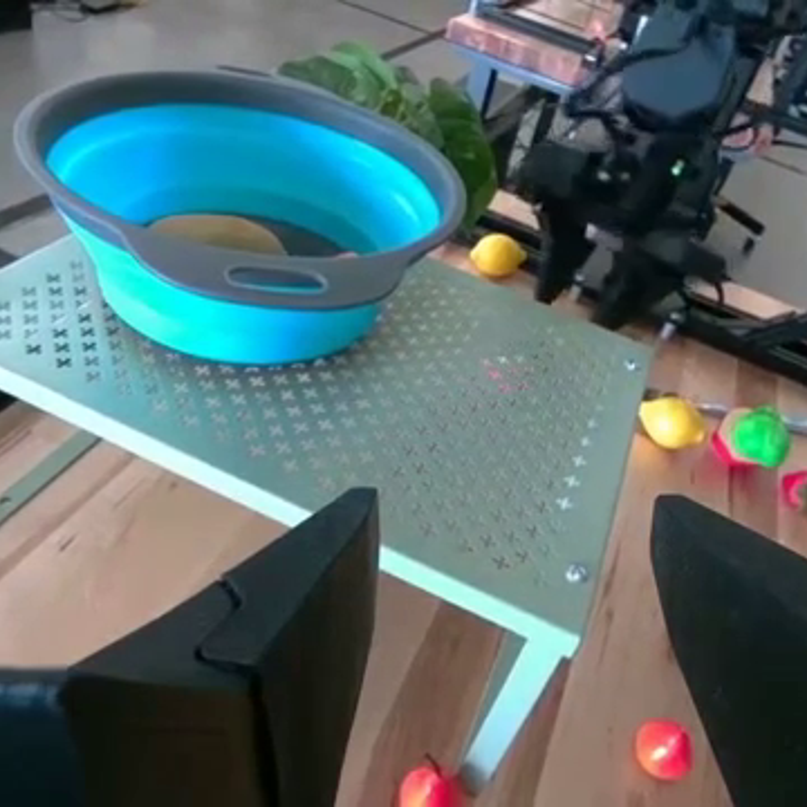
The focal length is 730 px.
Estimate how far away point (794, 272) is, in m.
2.82
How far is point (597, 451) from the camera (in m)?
0.36
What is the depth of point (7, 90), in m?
2.68
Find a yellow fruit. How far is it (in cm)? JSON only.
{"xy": [496, 256], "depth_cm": 75.5}
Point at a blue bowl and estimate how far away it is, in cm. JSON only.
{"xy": [146, 146], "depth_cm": 38.2}
